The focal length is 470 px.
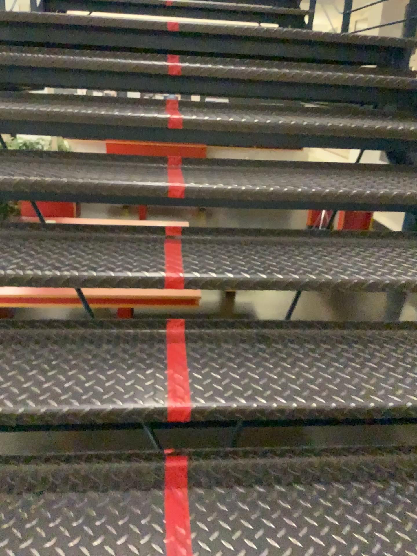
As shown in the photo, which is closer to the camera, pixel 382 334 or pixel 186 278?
pixel 186 278

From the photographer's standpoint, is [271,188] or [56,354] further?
[271,188]

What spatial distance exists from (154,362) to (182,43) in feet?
5.12

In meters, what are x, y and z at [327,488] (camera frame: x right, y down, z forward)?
(0.26, 0.47, 1.01)

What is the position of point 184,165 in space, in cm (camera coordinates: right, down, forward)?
(-8, -37, 161)

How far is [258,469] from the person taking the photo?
105cm

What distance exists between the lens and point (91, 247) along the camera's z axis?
1.33 metres

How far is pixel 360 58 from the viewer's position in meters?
2.21

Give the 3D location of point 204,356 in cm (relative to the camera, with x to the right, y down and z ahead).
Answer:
(-1, 21, 115)

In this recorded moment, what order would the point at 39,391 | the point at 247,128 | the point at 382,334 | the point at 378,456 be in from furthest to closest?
the point at 247,128
the point at 382,334
the point at 378,456
the point at 39,391

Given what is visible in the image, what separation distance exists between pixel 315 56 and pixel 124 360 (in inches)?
68.4

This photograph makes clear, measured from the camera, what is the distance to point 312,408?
3.35ft

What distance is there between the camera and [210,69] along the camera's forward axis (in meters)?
2.01

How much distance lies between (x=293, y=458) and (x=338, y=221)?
810 mm

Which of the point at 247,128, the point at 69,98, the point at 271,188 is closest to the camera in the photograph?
the point at 271,188

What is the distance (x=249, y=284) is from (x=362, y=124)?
3.18ft

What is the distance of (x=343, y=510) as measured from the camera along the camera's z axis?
960 mm

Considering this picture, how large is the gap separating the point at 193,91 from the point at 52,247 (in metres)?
0.99

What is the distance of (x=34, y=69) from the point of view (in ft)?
6.27

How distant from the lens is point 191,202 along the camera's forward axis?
1.44 m

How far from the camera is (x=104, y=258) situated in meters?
1.26

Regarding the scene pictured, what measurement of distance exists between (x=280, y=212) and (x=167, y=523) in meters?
1.01

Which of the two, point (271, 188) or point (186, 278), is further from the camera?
point (271, 188)
